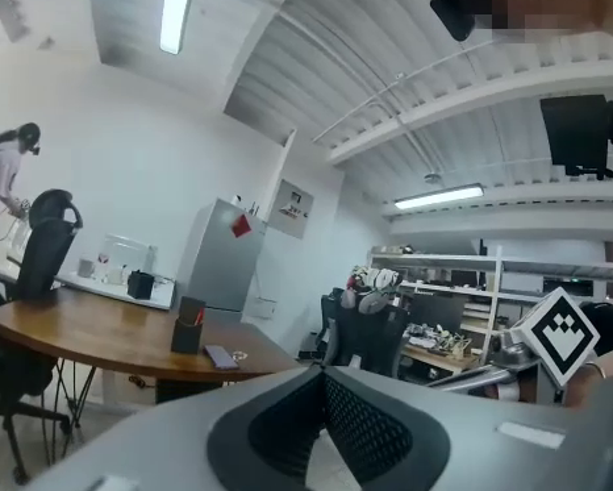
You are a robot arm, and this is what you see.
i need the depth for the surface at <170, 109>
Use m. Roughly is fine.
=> 1.79m
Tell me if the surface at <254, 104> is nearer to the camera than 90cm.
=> no
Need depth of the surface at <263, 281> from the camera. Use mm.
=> 2175mm
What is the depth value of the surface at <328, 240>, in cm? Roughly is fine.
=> 272cm
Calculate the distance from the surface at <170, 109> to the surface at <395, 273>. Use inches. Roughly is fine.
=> 108in
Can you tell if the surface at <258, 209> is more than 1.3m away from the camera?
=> yes
